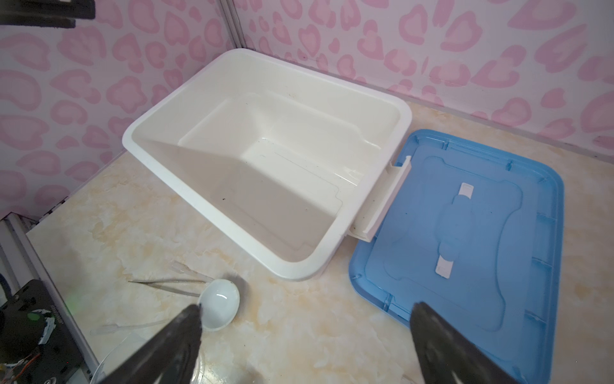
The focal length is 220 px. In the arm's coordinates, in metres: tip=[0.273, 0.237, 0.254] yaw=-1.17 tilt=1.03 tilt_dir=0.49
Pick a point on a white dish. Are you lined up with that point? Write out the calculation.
White dish: at (221, 304)
Going straight down, the gripper lands at: (328, 330)
Error right in the picture: about -0.163 m
Error up in the picture: about 0.033 m
Picture right, in the arm's axes = (cos(yaw), sin(yaw)) = (cos(-1.17), sin(-1.17)) = (0.390, -0.921)
Picture up, in the arm's axes = (-sin(yaw), cos(yaw)) = (0.921, 0.390)
Move = error right * picture right + error up * picture up = -0.163 * (0.390, -0.921) + 0.033 * (0.921, 0.390) = (-0.033, 0.163) m
Goal = tip + move = (0.273, 0.237) + (-0.033, 0.163) = (0.240, 0.400) m
Length of the move = sqrt((-0.033)^2 + 0.163^2) = 0.166 m
Lined up (within 0.02 m)? 0.166 >= 0.02, so no
